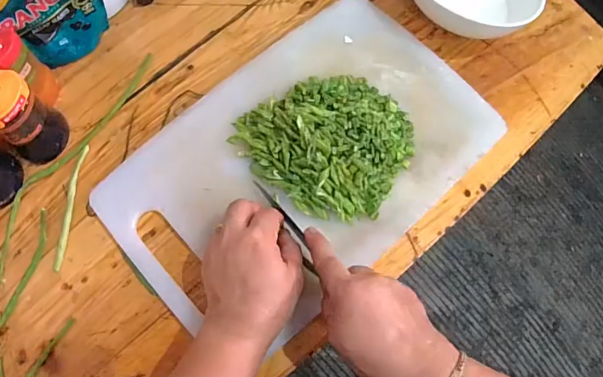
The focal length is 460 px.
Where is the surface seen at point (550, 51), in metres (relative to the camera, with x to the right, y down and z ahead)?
(0.329, -0.193, 0.532)

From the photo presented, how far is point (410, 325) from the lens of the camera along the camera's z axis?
33.3cm

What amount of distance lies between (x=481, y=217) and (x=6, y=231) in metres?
1.226

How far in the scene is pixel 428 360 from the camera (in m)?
0.314

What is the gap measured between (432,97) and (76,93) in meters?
0.414

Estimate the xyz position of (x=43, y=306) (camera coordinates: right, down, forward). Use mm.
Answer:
(-274, 117, 422)

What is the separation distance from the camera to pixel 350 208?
0.439m

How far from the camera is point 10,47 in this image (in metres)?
0.404

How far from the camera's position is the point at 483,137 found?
0.477m

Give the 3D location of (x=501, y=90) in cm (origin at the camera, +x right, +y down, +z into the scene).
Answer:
(23.6, -12.3, 50.6)

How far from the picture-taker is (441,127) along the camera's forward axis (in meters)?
0.476

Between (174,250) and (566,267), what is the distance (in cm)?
126.7

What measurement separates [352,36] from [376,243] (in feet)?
0.792

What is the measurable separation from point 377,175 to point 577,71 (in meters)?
0.339

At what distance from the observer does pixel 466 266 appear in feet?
4.105

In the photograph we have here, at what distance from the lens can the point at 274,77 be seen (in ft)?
1.631

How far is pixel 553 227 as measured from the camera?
1305 mm
